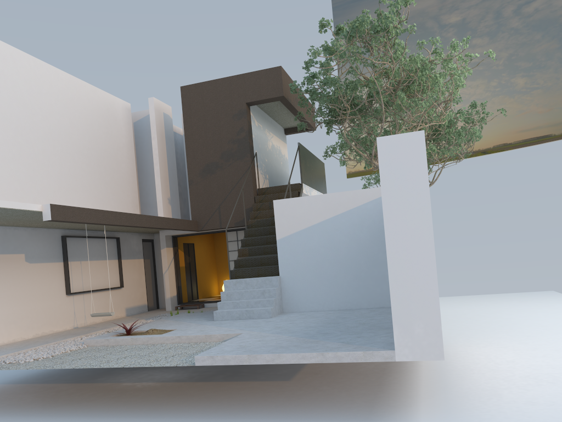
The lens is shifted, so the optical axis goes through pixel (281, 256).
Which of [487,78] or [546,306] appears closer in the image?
[546,306]

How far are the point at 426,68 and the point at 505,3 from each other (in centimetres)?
1304

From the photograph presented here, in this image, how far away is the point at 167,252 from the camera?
43.1 ft

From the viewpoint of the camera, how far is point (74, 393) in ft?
24.9

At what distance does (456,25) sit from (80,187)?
1782 cm

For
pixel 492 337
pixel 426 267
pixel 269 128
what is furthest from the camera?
pixel 269 128

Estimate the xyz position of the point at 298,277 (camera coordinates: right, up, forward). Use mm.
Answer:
(340, -411, 9532)

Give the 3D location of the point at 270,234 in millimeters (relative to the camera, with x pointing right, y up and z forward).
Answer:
(-241, 494, 10916)

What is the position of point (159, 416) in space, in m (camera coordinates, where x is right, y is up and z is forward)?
(-1.51, -1.98, 6.00)

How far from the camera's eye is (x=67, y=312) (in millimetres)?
10478

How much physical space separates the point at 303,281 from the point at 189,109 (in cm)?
591

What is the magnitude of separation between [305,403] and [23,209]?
503 centimetres

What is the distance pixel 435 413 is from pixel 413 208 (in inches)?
87.9

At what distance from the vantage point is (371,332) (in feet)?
20.8

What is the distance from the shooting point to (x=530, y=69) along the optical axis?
19307 millimetres

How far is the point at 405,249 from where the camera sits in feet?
16.5

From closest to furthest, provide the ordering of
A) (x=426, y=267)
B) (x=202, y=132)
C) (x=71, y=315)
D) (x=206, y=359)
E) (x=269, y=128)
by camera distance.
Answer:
(x=426, y=267)
(x=206, y=359)
(x=71, y=315)
(x=202, y=132)
(x=269, y=128)

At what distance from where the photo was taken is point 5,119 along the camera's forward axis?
9.32 metres

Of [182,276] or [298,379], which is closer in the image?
[298,379]

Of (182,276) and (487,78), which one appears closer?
(182,276)

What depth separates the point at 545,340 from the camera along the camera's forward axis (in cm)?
850

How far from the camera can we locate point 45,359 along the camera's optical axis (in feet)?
23.6

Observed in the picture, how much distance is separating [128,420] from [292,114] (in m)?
10.3
